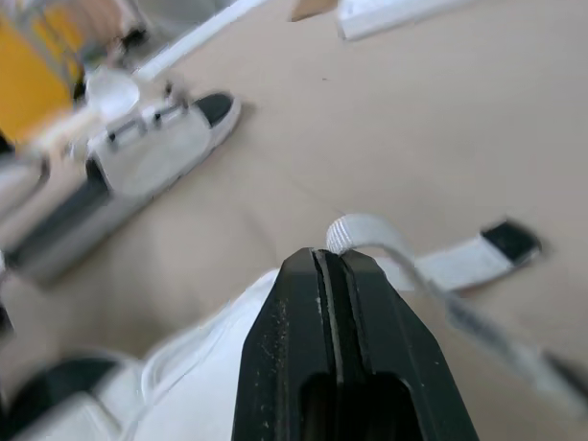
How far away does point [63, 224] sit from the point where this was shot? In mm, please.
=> Estimated at 319 millimeters.
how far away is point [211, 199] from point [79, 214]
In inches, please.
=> It comes to 4.6 inches.
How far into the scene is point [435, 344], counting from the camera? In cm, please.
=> I'd say 6.3 centimeters.
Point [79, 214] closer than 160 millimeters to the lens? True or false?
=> false
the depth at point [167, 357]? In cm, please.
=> Approximately 19.6 centimeters.
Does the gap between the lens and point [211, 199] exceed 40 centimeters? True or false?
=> false
